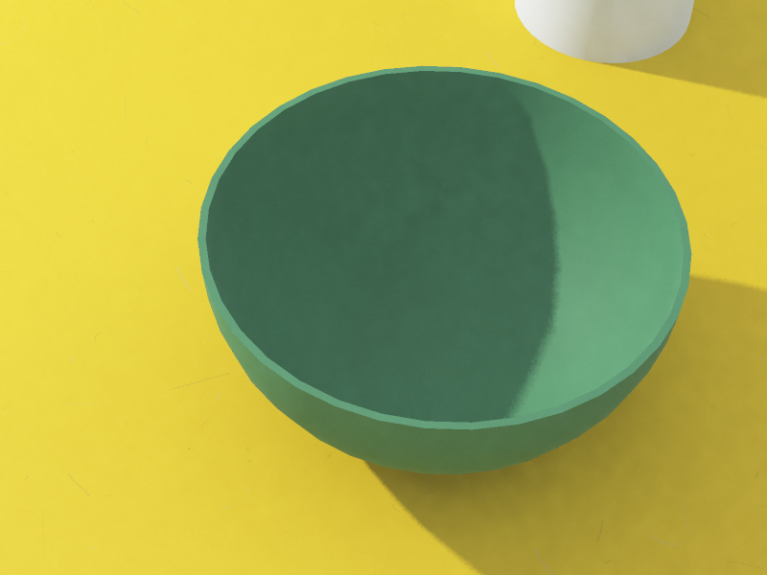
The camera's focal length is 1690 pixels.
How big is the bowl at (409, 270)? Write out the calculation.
Physical size ≈ 17.9 cm
Endpoints: (201, 270), (689, 270)
Size in pixels = 689 - 201 = 488 px
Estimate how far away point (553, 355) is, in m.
0.69
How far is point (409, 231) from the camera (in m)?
0.72
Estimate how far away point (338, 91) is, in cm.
68.4
